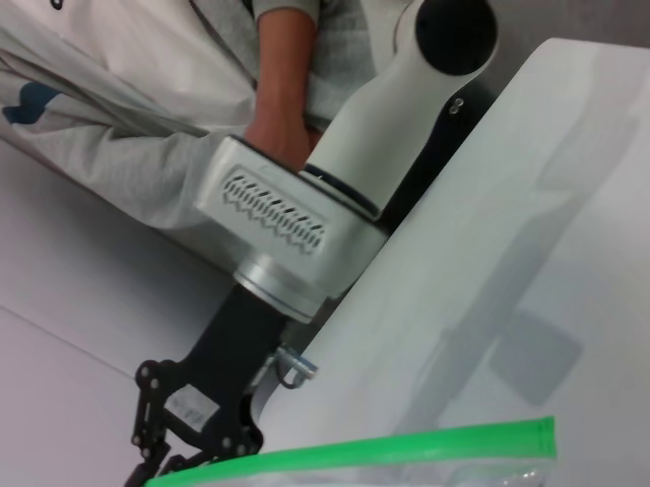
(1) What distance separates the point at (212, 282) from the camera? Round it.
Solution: approximately 42 inches
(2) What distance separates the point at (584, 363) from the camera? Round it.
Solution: approximately 13 inches
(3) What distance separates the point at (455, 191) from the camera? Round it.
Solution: approximately 23 inches
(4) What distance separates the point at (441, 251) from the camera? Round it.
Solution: approximately 21 inches
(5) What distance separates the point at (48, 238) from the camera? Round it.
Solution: approximately 35 inches
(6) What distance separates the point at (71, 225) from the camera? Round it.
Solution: approximately 38 inches
